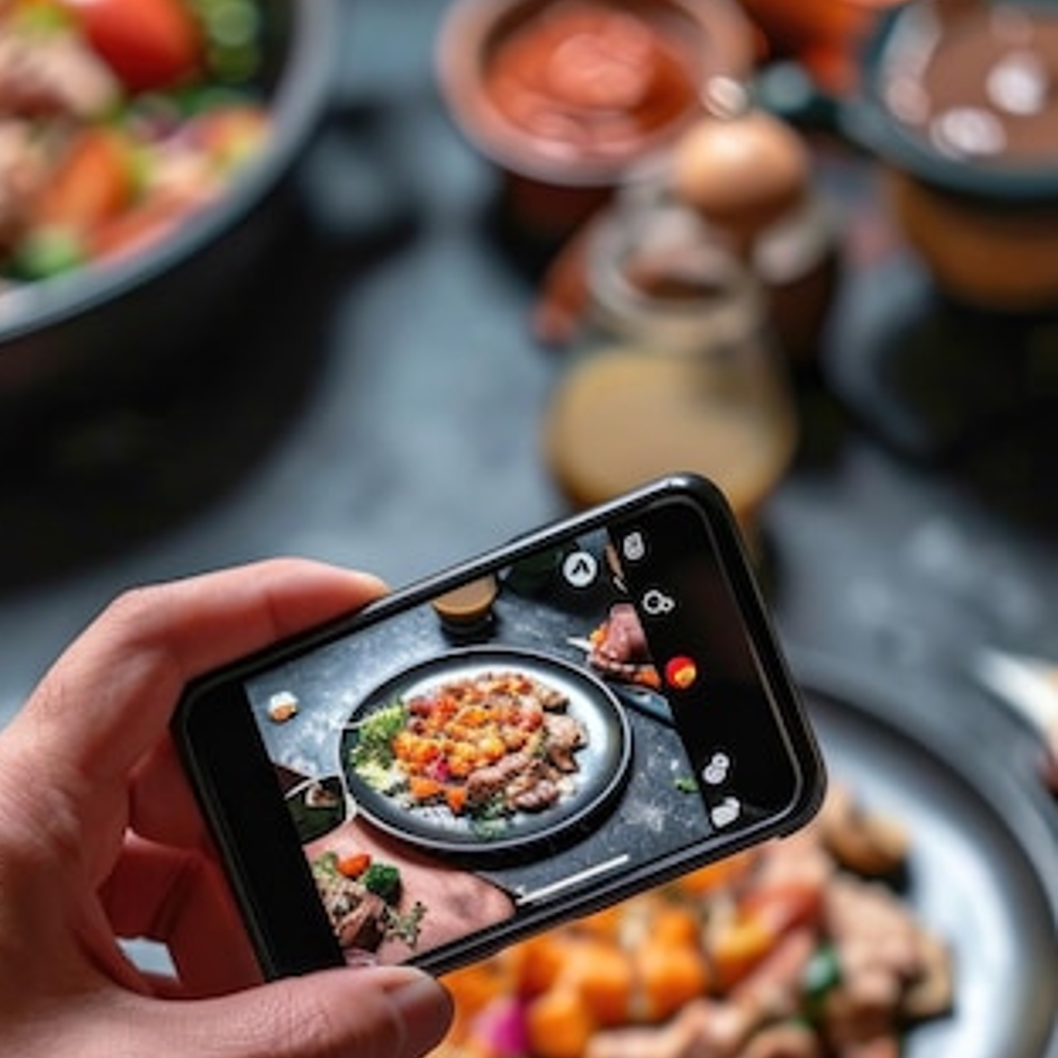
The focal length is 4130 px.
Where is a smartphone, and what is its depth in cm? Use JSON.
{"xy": [506, 740], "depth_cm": 93.3}
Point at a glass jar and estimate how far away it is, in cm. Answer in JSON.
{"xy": [669, 371], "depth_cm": 133.0}
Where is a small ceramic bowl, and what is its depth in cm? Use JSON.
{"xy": [584, 72], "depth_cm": 149.2}
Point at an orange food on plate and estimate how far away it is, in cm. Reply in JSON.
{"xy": [703, 1029], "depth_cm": 120.1}
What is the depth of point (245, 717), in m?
0.960
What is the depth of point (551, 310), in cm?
145.3
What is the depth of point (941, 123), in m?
1.394
